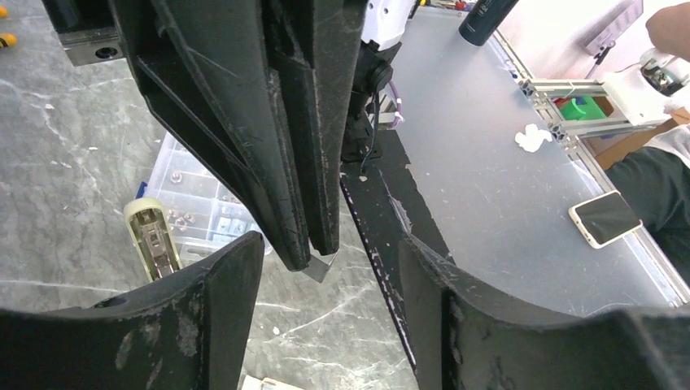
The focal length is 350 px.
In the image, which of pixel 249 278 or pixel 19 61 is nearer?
pixel 249 278

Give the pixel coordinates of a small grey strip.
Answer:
(316, 266)

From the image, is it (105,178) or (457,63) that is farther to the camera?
(457,63)

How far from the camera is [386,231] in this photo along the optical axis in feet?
1.542

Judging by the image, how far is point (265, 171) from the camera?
91 millimetres

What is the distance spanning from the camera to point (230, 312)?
0.331 feet

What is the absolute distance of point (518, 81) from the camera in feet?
2.549

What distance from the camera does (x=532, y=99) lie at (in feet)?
2.489

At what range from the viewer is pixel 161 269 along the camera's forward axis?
318 mm

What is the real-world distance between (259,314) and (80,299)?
6.50 inches

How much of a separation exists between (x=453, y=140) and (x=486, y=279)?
24.2 centimetres

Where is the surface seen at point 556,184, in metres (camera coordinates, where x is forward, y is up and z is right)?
(0.642, 0.024, 0.392)

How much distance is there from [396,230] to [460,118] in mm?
288

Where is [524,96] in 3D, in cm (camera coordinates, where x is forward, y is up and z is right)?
(75.5, 21.9, 39.0)

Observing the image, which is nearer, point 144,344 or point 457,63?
point 144,344

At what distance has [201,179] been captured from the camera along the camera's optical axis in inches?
15.44

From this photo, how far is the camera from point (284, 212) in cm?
10.2

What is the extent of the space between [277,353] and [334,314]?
0.074 metres
